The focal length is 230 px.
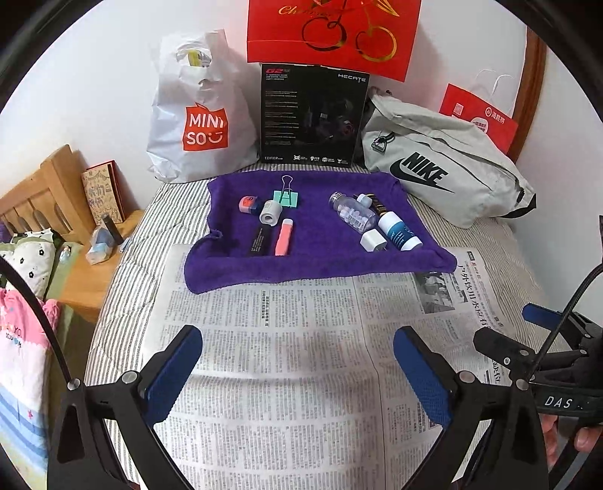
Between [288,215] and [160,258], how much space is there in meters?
0.22

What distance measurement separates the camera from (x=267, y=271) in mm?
289

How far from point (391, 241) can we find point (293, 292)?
0.583 ft

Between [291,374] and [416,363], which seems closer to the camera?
[416,363]

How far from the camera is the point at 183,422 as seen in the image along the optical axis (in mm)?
179

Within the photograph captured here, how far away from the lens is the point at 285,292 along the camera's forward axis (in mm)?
296

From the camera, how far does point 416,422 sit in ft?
0.62

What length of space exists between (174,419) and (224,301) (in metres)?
0.16

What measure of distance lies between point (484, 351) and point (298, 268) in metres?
0.23

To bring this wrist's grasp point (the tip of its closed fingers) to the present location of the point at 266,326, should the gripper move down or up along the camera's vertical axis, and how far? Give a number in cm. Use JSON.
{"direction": "down", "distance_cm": 4.2}

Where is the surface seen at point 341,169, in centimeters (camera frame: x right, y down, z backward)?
(10.1, -21.7, -50.6)

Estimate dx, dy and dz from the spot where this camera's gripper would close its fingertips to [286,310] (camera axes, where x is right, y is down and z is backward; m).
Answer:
(-0.014, 0.025, -0.150)

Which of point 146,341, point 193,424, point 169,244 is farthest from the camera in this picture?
point 169,244

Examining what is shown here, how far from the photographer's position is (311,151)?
0.47m

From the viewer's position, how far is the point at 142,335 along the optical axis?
23.7 cm

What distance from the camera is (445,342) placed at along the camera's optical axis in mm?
252

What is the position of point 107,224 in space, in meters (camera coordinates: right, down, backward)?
(-0.546, -0.106, -0.487)

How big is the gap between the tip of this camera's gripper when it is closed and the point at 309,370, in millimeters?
130

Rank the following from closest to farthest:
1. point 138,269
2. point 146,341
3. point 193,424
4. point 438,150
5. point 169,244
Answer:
point 193,424 → point 146,341 → point 138,269 → point 169,244 → point 438,150

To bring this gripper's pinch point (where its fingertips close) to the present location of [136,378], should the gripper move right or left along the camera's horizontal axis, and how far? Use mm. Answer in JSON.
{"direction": "left", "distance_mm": 59}

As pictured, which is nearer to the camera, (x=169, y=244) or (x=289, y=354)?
(x=289, y=354)

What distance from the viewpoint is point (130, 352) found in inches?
8.65

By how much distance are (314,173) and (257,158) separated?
6.23 inches

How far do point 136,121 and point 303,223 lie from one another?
22.19 inches

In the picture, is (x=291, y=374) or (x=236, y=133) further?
(x=236, y=133)

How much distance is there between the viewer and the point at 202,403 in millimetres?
195

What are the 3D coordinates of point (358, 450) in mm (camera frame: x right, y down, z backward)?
(62, 194, -173)
